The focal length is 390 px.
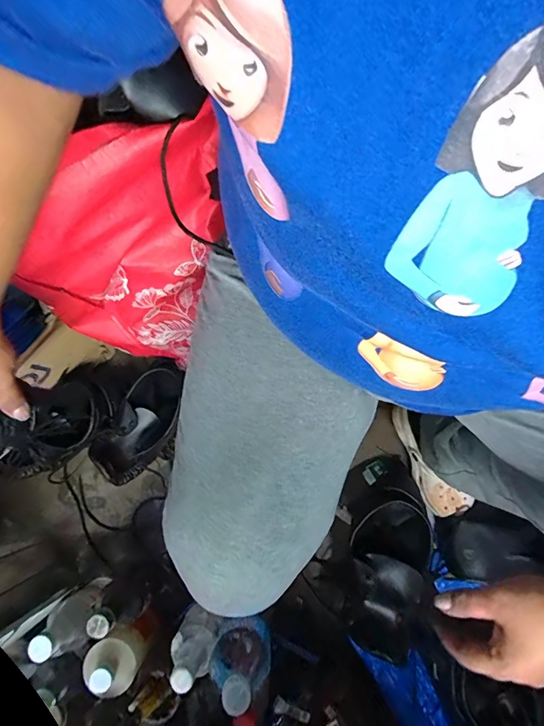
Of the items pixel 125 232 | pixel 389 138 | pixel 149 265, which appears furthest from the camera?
pixel 149 265

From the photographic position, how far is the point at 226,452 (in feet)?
1.02

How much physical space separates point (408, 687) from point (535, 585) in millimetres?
454

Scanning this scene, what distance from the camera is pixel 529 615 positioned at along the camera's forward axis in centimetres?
29.5

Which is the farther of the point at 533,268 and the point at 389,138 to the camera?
the point at 533,268

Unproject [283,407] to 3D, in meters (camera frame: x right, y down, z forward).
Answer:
(0.010, 0.036, 0.316)

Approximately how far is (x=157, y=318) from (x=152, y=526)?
38.2cm

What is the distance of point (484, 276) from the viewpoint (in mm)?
152

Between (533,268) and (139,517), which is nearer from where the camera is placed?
(533,268)

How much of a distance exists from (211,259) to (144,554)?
0.58 metres

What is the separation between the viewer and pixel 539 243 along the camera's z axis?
0.463 feet

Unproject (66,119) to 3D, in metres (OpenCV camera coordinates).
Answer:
(-0.141, -0.167, 0.268)

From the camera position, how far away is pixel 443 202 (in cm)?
13.4

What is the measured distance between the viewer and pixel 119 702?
539 millimetres

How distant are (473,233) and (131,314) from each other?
50.5 cm

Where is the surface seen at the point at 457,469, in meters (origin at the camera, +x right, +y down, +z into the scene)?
(0.269, 0.154, 0.567)

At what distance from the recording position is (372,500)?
2.144 feet

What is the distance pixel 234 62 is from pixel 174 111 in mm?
287

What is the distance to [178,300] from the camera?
1.906 feet

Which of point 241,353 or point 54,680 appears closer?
point 241,353

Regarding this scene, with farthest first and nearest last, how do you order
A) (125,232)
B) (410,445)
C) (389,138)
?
1. (410,445)
2. (125,232)
3. (389,138)

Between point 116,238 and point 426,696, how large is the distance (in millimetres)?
824

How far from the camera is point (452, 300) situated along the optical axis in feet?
0.52
